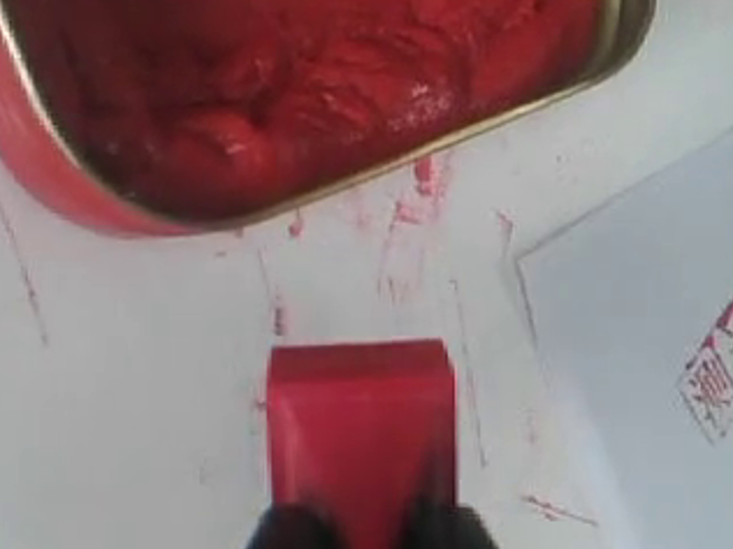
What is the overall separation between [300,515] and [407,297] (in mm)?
97

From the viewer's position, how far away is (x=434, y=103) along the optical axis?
0.196m

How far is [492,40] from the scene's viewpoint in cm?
21.2

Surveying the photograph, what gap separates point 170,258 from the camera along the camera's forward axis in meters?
0.176

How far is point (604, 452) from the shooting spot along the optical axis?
23.0 centimetres

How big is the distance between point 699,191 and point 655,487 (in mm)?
68

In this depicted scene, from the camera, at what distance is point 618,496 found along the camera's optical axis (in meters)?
0.231

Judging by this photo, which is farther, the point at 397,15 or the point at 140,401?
the point at 397,15

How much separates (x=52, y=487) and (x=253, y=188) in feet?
0.168

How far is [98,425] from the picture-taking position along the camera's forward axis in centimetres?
16.6

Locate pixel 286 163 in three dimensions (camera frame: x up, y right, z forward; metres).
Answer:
(0.017, -0.012, 0.169)

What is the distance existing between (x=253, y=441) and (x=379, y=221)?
0.046 meters

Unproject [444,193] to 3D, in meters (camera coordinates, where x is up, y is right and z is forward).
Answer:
(0.015, 0.014, 0.212)

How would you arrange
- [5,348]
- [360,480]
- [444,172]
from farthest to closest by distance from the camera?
[444,172], [5,348], [360,480]

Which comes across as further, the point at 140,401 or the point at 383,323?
the point at 383,323

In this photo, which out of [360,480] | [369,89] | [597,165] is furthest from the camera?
[597,165]

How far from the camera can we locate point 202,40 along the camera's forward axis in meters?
0.180

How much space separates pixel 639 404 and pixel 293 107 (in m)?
0.105

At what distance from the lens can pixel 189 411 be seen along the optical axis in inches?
6.90

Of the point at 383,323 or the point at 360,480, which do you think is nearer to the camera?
the point at 360,480

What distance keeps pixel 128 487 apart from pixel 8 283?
35 mm

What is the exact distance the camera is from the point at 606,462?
23.0 centimetres

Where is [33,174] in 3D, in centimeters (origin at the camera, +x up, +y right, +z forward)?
(1.3, -4.5, 15.4)
